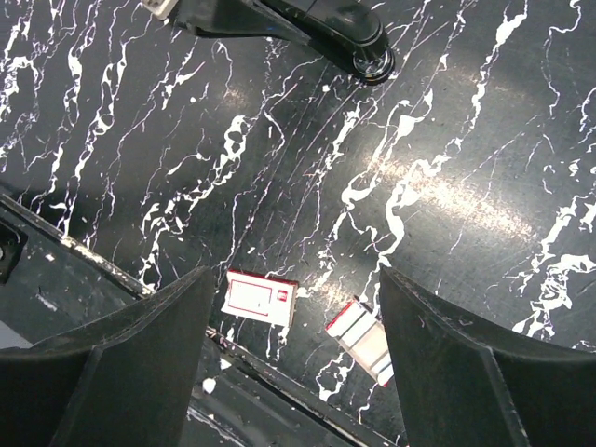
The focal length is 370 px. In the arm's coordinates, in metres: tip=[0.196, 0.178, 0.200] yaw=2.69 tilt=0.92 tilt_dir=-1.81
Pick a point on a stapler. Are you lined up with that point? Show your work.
Stapler: pixel (342, 28)
Going straight down, the gripper lands at: (352, 255)
Error right in the image: about 0.001 m
Error up in the image: about 0.173 m
Image right, in the arm's axes = (cos(yaw), sin(yaw)) = (cos(2.69), sin(2.69)) = (-0.900, 0.436)
Image up, in the arm's axes = (-sin(yaw), cos(yaw)) = (-0.436, -0.900)
Move = error right * image right + error up * image up = 0.001 * (-0.900, 0.436) + 0.173 * (-0.436, -0.900) = (-0.076, -0.155) m
New position = tip + move = (0.196, 0.178) + (-0.076, -0.155) = (0.120, 0.023) m
Length of the move = sqrt((-0.076)^2 + (-0.155)^2) = 0.173 m
Lined up (within 0.02 m)? 0.173 >= 0.02, so no
